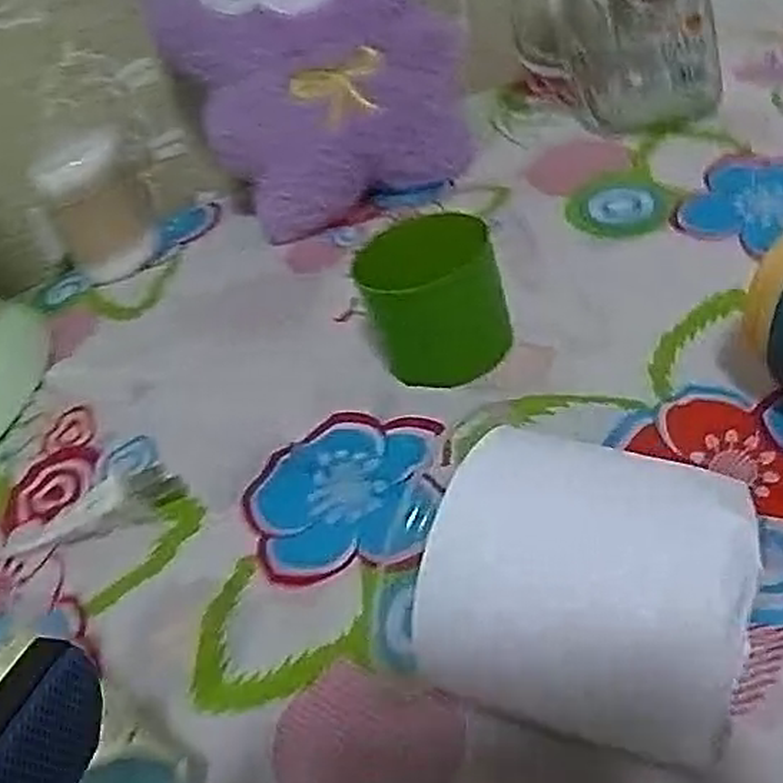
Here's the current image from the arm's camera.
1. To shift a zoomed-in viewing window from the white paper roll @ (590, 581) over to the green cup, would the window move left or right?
left
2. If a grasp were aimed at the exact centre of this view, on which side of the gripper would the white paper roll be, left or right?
right
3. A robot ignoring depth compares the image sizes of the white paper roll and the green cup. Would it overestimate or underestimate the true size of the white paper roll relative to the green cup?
overestimate
